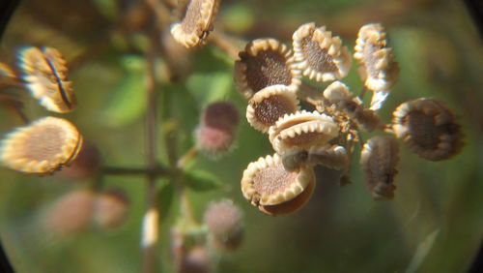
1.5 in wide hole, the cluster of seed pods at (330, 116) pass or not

yes

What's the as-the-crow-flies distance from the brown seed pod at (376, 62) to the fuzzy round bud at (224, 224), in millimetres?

I get 21 mm.

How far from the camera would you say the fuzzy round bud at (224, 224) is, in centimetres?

It's roughly 6.3 cm from the lens.

